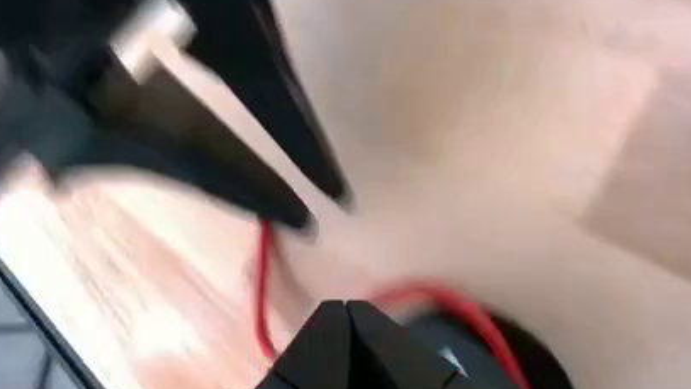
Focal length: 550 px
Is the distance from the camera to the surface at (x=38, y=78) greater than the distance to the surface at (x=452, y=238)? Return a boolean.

false

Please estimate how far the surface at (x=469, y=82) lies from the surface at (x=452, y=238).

4.7 centimetres

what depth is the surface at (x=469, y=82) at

17.0 centimetres

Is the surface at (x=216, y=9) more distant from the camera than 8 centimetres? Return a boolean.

true

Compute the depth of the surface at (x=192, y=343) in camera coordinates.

24.2 centimetres

